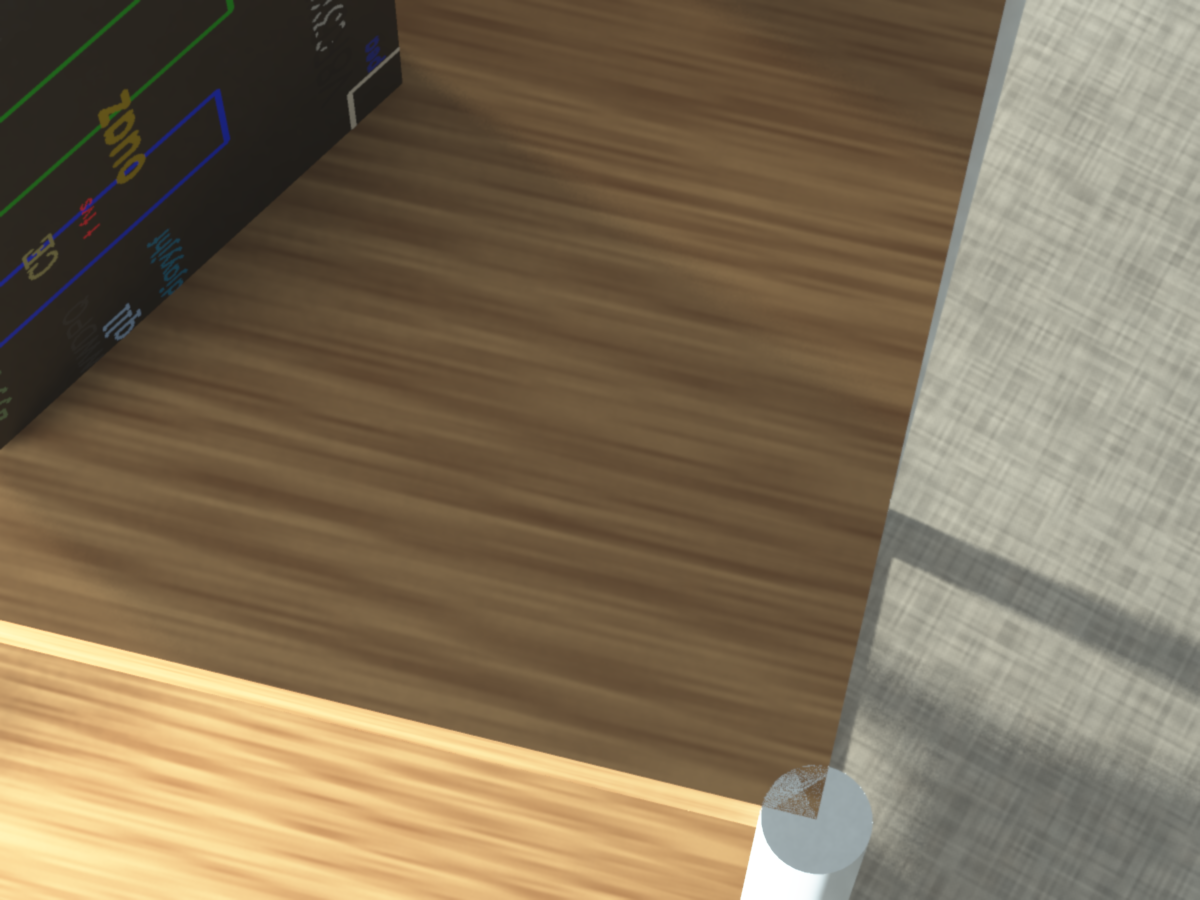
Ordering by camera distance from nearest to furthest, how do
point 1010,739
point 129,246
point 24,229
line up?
point 24,229 < point 129,246 < point 1010,739

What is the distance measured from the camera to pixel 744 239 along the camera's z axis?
549 millimetres

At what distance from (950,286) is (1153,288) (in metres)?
0.081

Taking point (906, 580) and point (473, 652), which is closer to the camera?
point (473, 652)

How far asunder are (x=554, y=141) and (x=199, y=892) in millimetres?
250

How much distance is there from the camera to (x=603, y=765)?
0.515m

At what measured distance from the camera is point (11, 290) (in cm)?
49.4

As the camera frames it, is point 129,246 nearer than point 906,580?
Yes

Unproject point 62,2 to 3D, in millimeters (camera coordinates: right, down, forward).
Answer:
(-74, -61, 445)

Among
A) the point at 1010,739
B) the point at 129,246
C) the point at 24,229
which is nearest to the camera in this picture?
the point at 24,229

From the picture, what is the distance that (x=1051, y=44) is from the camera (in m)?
1.340

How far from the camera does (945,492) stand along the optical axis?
49.85 inches

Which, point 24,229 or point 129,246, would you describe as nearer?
point 24,229

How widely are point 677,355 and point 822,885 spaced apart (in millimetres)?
91

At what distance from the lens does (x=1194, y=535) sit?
4.137 feet

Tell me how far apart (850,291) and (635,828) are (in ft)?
0.750

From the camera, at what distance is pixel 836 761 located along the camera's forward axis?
122.6 cm

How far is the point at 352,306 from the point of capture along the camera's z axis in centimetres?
54.4

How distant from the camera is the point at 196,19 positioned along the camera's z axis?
1.575 ft

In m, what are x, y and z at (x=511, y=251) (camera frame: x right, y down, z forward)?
(-0.015, -0.033, 0.548)

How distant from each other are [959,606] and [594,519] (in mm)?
734

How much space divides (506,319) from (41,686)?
25.0cm

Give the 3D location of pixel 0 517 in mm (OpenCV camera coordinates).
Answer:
(-98, 11, 529)
